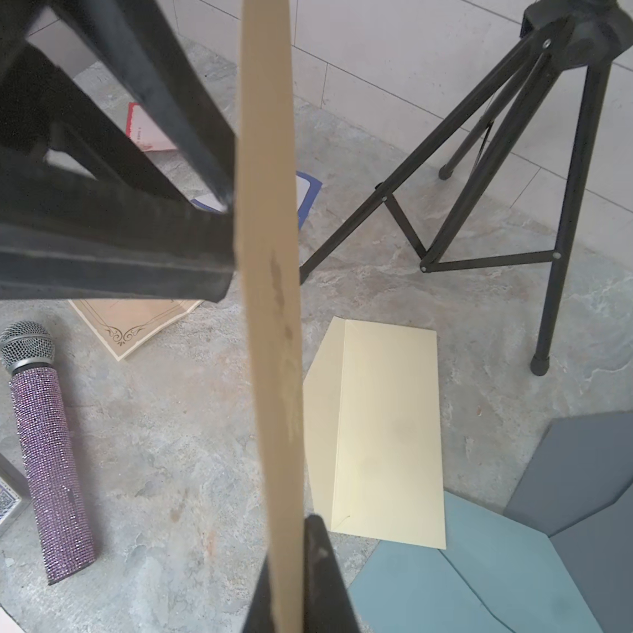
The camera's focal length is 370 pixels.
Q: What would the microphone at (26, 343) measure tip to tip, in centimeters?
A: I'd say 23cm.
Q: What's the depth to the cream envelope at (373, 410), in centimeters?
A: About 42cm from the camera.
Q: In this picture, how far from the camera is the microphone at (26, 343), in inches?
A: 15in.
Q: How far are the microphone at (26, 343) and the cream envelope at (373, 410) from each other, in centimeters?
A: Close to 37cm.
